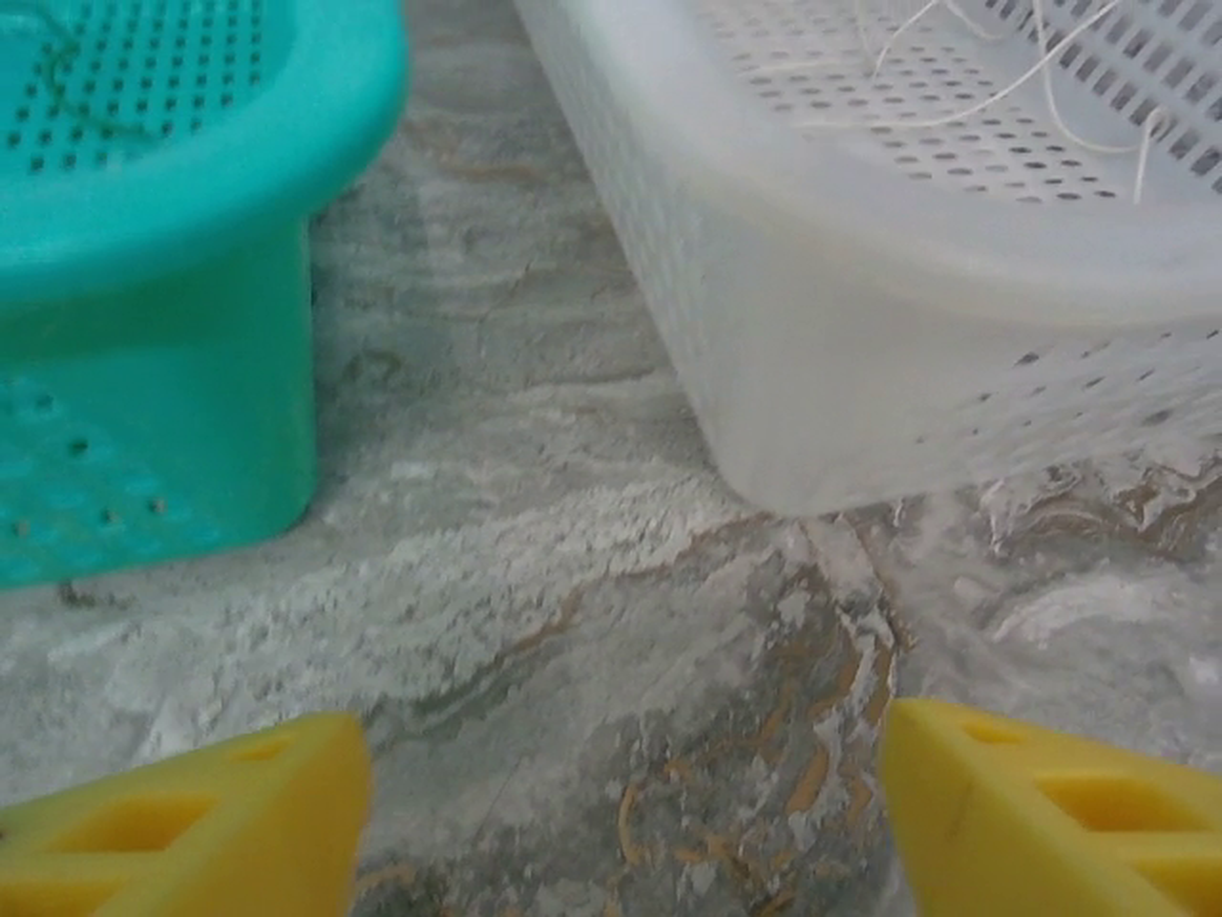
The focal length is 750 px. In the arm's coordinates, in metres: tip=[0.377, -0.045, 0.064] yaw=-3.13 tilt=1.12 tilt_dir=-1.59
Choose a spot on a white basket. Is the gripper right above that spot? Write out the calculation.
White basket: at (888, 329)
Where the gripper would land: (607, 830)
Gap right in the picture ~ 0.030 m
Gap up in the picture ~ 0.036 m
Picture right, in the arm's axes = (cos(yaw), sin(yaw)) = (cos(-3.13), sin(-3.13)) = (-1.000, -0.012)
Picture up, in the arm's axes = (-sin(yaw), cos(yaw)) = (0.012, -1.000)
Move = gap right * picture right + gap up * picture up = 0.030 * (-1.000, -0.012) + 0.036 * (0.012, -1.000) = (-0.030, -0.036) m
Goal = tip + move = (0.377, -0.045) + (-0.030, -0.036) = (0.347, -0.081) m
Distance to move = sqrt((-0.030)**2 + (-0.036)**2) = 0.047 m
Lined up (within 0.02 m)? 0.047 >= 0.02, so no
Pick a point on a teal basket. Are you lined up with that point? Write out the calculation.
Teal basket: at (149, 447)
Where the gripper would land: (607, 830)
Gap right in the picture ~ -0.068 m
Gap up in the picture ~ 0.039 m
Picture right, in the arm's axes = (cos(yaw), sin(yaw)) = (cos(-3.13), sin(-3.13)) = (-1.000, -0.012)
Picture up, in the arm's axes = (-sin(yaw), cos(yaw)) = (0.012, -1.000)
Move = gap right * picture right + gap up * picture up = -0.068 * (-1.000, -0.012) + 0.039 * (0.012, -1.000) = (0.068, -0.038) m
Goal = tip + move = (0.377, -0.045) + (0.068, -0.038) = (0.445, -0.083) m
Distance to move = sqrt(0.068**2 + (-0.038)**2) = 0.078 m
Lined up (within 0.02 m)? 0.078 >= 0.02, so no
